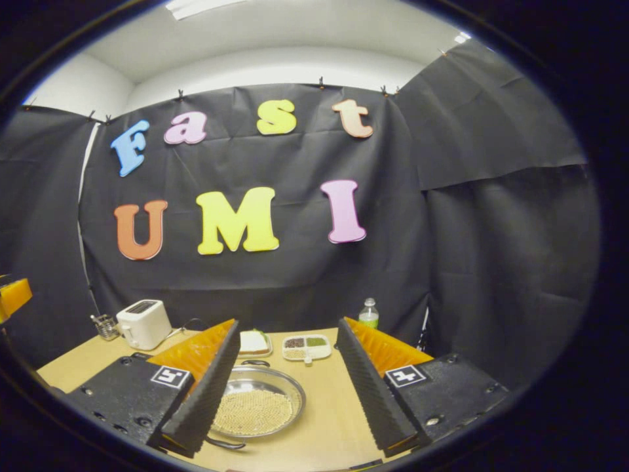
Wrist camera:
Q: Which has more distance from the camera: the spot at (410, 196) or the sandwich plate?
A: The spot at (410, 196)
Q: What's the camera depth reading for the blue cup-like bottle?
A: I can't answer that: there isn't a blue cup-like bottle in the photo.
